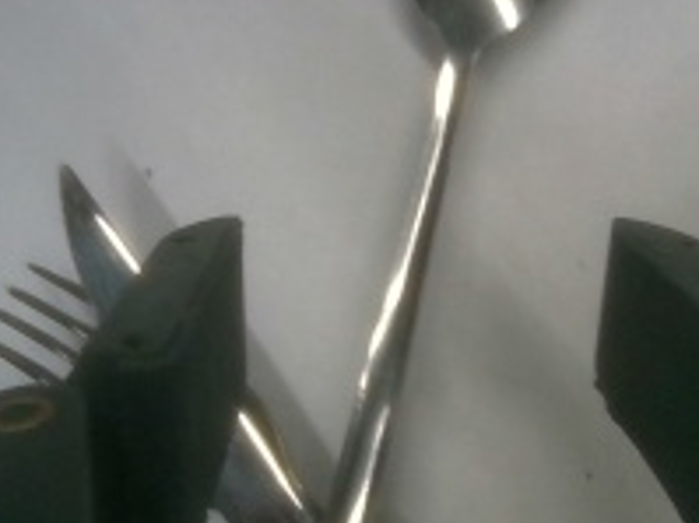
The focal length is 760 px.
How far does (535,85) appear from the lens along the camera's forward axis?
150 millimetres

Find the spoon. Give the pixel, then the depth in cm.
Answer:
(437,170), 15.1 cm

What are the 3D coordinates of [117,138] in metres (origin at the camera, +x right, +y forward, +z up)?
(-0.051, 0.165, 0.027)

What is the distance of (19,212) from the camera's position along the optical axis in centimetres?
16.7

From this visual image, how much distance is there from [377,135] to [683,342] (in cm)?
8.7

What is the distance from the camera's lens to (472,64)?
15.3cm

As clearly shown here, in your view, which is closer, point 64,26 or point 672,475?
point 672,475

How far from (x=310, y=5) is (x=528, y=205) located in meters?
0.06

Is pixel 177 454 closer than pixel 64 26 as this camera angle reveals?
Yes

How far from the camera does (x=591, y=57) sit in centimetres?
14.9

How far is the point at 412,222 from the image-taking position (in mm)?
150

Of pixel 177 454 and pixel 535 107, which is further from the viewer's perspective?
pixel 535 107

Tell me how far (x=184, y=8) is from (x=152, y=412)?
12.2 cm

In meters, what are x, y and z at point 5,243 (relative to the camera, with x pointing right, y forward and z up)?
(-0.075, 0.167, 0.004)

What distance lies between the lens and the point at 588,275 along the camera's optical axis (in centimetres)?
14.3

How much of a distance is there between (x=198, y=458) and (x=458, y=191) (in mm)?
88

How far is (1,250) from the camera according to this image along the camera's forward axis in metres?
0.17

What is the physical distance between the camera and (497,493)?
0.459 ft
